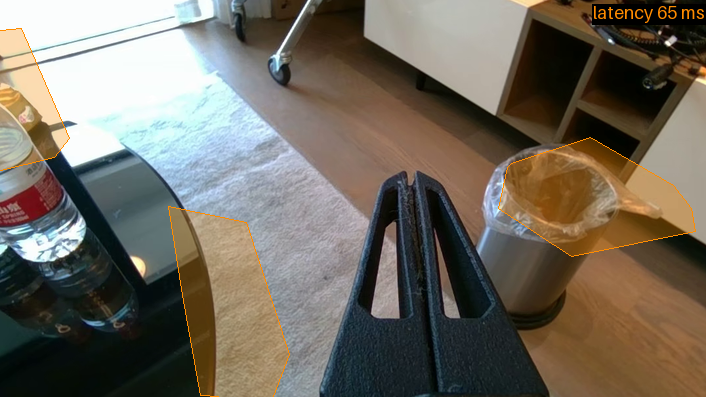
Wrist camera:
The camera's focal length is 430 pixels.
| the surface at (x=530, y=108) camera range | 47.1 inches |
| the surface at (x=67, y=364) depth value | 14.8 inches |
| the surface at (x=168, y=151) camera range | 49.6 inches |
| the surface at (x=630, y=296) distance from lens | 36.4 inches |
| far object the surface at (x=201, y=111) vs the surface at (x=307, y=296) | The surface at (x=201, y=111) |
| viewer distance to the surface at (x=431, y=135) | 52.7 inches |
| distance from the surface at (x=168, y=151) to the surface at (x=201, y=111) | 7.9 inches |
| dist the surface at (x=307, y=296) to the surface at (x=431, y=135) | 26.6 inches |
